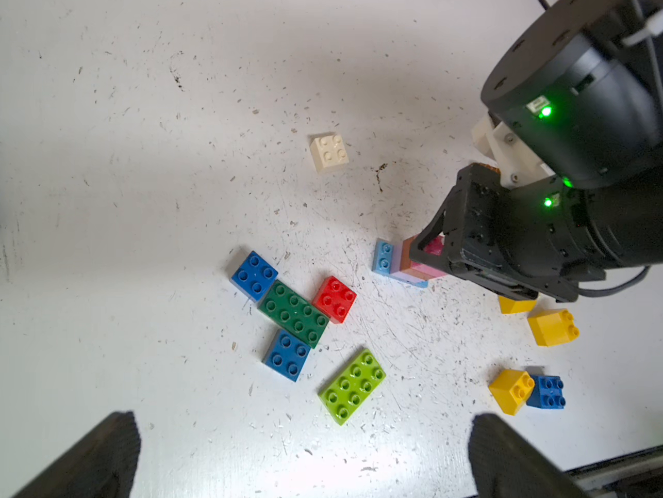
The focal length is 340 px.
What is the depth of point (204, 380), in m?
0.298
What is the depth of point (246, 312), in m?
0.321
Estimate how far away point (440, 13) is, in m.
0.489
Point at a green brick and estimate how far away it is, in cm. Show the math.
Pixel: (286, 308)
Edge pixels: (266, 294), (322, 334)
Size in pixels = sqrt((322 - 266)^2 + (334 - 294)^2) = 69 px
True size: about 6.3 cm
Distance from the camera = focal length * true size / size in pixels = 340 * 6.3 / 69 = 31.0 cm
